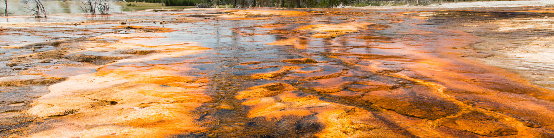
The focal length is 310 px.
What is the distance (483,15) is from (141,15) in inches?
662

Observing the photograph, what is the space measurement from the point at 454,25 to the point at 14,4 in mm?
45629

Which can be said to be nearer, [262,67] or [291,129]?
[291,129]

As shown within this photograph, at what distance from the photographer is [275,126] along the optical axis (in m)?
1.60

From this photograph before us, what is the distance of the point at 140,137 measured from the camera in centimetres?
147

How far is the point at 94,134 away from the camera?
1.48 metres

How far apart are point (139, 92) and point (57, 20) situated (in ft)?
47.6

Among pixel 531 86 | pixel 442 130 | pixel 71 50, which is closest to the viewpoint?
pixel 442 130

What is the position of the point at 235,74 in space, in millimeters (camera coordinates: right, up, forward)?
(-381, -54, 2828)

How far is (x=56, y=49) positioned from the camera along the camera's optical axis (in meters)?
4.50

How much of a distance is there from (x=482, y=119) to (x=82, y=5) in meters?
46.0

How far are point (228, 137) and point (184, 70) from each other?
169 cm

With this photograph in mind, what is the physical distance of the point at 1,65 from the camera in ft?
10.8

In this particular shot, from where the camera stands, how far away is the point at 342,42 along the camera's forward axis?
503 centimetres

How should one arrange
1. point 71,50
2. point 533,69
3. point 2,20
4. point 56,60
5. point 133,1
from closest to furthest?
point 533,69
point 56,60
point 71,50
point 2,20
point 133,1

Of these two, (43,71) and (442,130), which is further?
(43,71)

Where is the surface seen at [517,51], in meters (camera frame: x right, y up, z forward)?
(3.00, 0.22, 3.83)

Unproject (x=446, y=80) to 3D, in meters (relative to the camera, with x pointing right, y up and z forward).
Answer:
(1.39, -0.10, 2.52)

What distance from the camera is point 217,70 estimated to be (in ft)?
9.82

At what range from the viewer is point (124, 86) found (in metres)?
2.39

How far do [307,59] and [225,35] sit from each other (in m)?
3.17

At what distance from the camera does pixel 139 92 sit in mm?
2252

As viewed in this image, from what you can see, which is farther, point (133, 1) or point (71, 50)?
point (133, 1)
